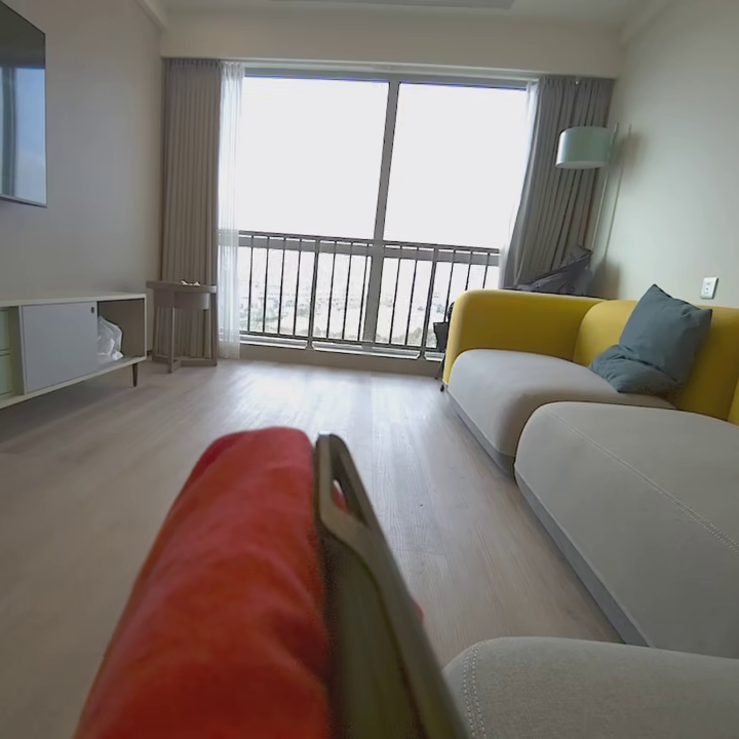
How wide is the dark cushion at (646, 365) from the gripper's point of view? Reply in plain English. It measures about 0.34m.
